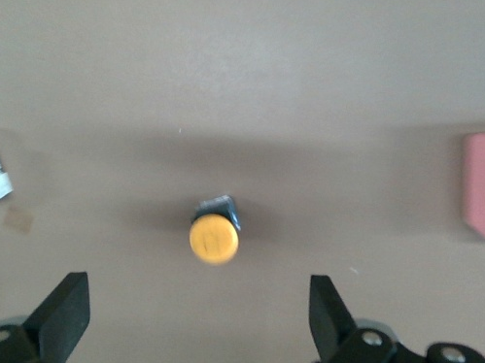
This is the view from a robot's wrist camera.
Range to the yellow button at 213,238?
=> 12.1 inches.
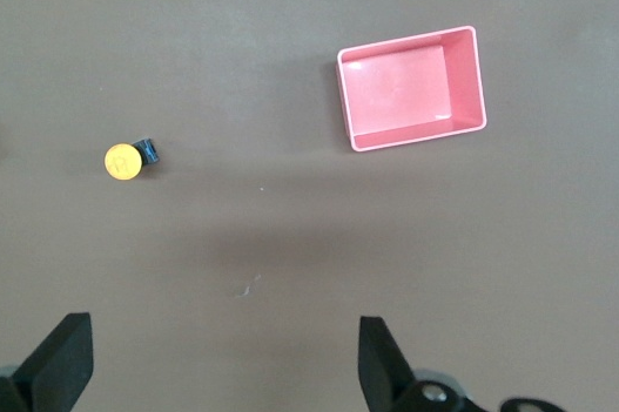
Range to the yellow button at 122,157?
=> 18.9 inches.
